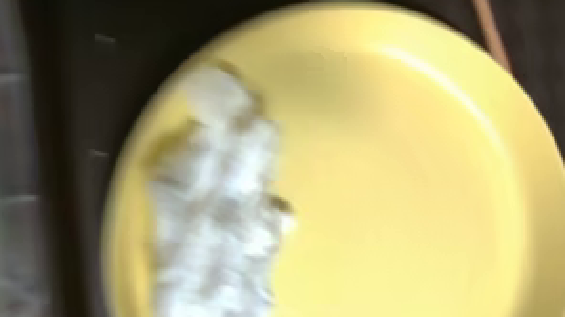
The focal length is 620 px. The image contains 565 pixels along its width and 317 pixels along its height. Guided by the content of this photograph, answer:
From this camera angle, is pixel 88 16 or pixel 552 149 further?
pixel 552 149

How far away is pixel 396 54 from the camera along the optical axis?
24.9cm

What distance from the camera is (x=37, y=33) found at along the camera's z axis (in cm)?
22.3

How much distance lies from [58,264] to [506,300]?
0.591 ft

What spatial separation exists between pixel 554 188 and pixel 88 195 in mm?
182

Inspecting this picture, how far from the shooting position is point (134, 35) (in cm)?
23.4

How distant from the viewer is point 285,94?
24.4 centimetres

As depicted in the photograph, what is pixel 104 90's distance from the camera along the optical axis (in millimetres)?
231

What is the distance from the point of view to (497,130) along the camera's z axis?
0.852 feet

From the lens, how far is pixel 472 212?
26.3 centimetres

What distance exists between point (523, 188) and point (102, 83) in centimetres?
17.3

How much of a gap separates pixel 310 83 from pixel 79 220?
0.104 metres

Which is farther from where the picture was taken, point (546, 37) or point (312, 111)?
point (546, 37)

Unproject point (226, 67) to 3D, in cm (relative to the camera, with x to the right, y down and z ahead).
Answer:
(-2.1, -3.3, 22.6)

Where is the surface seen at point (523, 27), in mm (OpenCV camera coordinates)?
(102, -56, 276)

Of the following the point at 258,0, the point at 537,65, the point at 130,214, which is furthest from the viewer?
the point at 537,65

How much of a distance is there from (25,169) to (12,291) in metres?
0.045

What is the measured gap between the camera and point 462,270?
26.2cm

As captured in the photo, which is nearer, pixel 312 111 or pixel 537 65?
pixel 312 111

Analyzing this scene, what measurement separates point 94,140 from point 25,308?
0.220 feet

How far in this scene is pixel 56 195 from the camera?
0.733 feet

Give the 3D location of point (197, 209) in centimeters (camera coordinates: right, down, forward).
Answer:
(-3.0, 1.8, 21.7)

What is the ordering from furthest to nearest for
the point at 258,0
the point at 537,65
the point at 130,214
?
the point at 537,65, the point at 258,0, the point at 130,214
